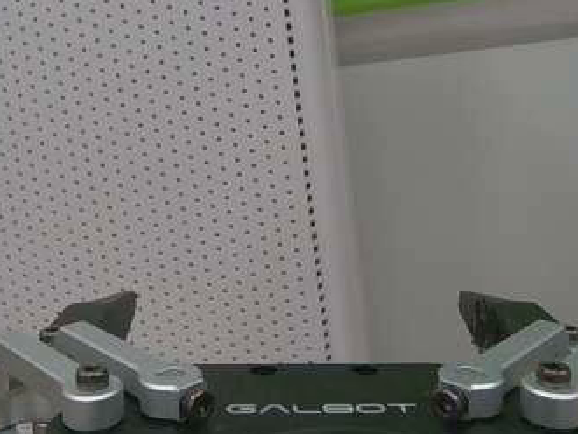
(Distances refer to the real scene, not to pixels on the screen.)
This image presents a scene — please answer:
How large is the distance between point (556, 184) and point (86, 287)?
2.575ft

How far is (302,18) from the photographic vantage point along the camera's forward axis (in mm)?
697

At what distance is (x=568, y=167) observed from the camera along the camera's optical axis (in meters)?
1.16

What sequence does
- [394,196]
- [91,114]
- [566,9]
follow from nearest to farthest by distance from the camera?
[91,114] → [566,9] → [394,196]

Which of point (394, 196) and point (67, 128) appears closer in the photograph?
point (67, 128)

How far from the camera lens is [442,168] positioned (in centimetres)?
118.7

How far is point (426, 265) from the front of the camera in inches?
48.74

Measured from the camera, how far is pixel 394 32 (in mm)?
1134

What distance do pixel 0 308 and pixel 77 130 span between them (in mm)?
245

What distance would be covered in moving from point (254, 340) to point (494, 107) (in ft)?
2.01

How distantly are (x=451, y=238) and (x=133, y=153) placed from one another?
0.66 meters

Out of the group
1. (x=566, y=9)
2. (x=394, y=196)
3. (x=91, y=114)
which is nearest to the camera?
(x=91, y=114)

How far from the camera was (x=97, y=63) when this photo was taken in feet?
2.38

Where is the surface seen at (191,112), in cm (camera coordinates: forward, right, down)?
(72.6, -10.4, -11.1)

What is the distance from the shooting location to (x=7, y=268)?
0.81 meters

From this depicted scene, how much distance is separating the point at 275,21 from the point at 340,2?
0.48m

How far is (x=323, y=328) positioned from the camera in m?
0.77

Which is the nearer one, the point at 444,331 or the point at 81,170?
the point at 81,170

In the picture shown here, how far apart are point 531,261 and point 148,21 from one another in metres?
0.81

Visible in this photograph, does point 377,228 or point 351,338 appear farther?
point 377,228

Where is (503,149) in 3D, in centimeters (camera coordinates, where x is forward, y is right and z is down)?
(116.3, 36.0, -11.4)

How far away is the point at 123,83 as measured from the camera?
2.389ft

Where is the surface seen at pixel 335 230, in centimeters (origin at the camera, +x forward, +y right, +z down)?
(75.7, 5.0, 1.3)
